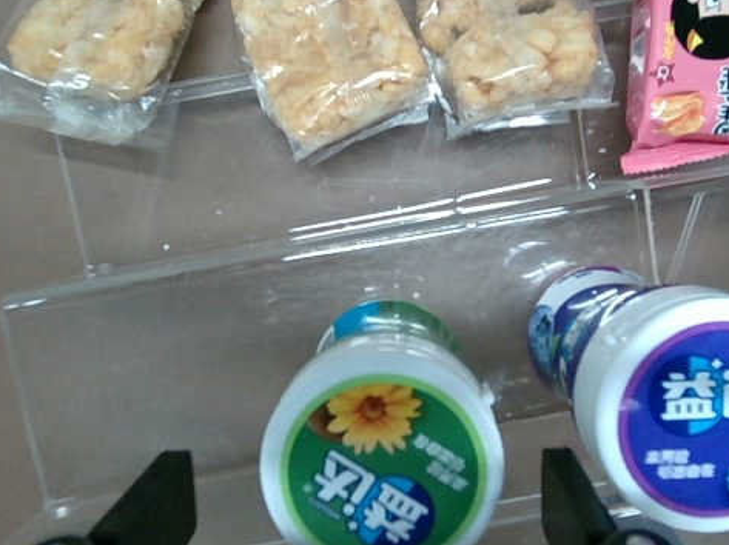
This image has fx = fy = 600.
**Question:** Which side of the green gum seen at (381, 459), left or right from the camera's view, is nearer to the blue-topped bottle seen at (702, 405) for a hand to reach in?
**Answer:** right

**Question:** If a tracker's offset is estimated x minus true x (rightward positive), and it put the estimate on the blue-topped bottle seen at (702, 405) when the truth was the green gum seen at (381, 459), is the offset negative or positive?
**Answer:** positive

